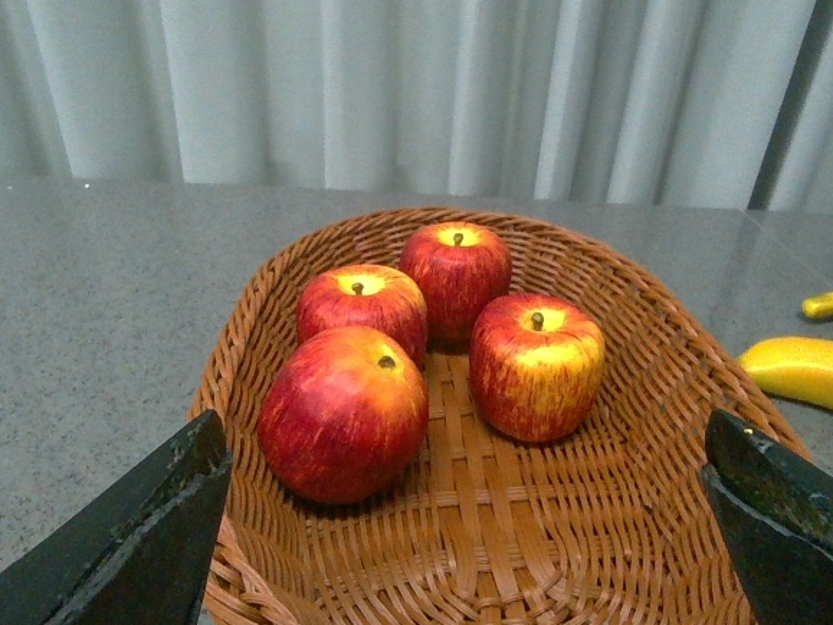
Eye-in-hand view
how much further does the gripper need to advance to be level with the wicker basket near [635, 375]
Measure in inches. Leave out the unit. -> 6.9
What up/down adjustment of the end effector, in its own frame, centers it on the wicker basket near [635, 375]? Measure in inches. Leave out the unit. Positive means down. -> 5.0
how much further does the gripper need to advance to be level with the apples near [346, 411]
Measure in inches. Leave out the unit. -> 3.6
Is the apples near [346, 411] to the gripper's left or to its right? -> left
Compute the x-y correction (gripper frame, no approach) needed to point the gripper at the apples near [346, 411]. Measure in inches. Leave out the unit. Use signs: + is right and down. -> -1.2, 3.1
